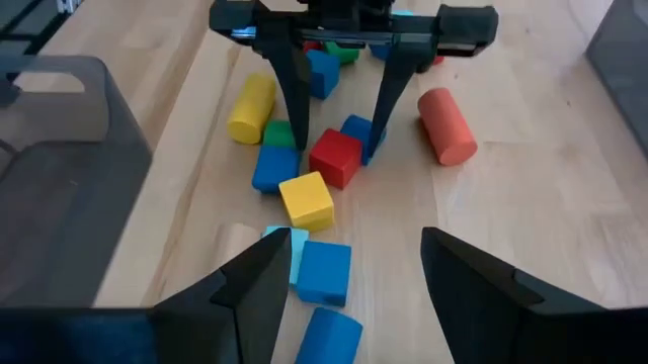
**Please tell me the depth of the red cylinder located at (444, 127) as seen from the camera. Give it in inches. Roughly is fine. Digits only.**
10

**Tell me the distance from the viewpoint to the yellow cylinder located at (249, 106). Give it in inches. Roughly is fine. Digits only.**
11

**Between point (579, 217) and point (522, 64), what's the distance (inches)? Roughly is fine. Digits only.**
7

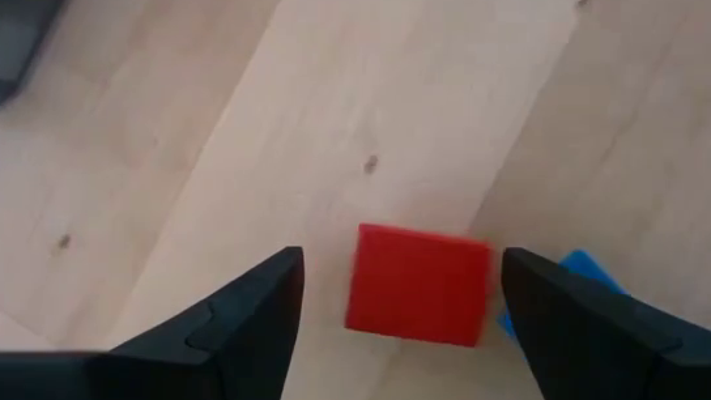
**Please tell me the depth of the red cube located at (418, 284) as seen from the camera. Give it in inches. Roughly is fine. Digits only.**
4

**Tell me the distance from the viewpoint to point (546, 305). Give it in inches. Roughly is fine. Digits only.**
3

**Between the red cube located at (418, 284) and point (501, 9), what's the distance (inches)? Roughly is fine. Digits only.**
4

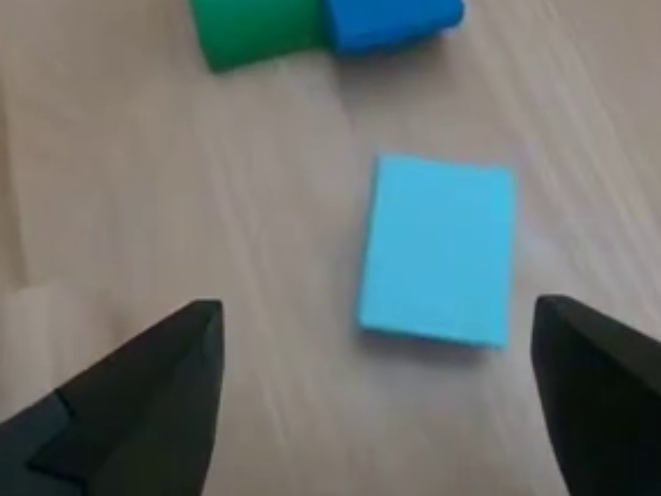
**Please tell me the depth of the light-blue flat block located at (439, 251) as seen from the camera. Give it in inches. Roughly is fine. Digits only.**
6

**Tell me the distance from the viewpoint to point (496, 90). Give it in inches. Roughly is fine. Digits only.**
7

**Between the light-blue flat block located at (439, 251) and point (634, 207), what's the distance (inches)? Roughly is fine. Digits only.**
2

